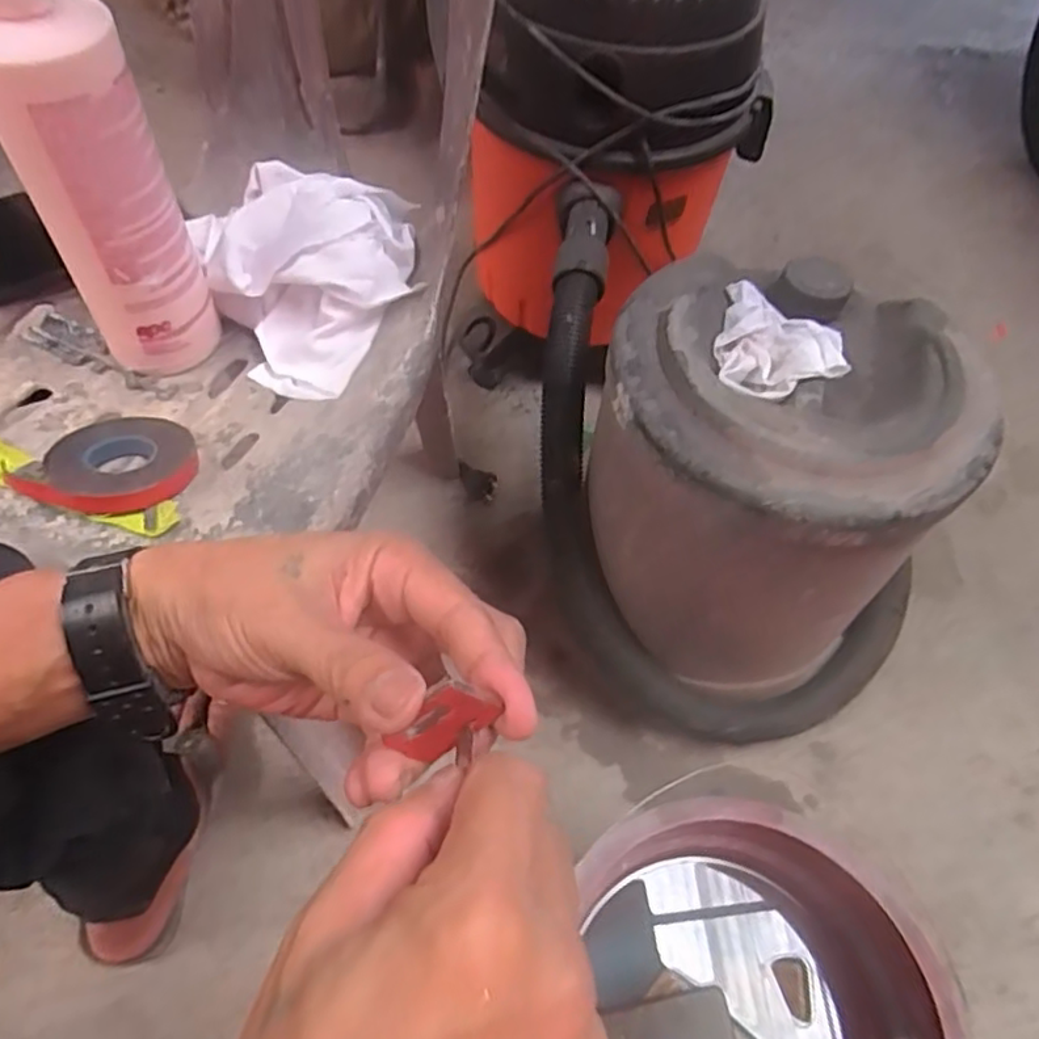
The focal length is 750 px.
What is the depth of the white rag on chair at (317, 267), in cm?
55.0
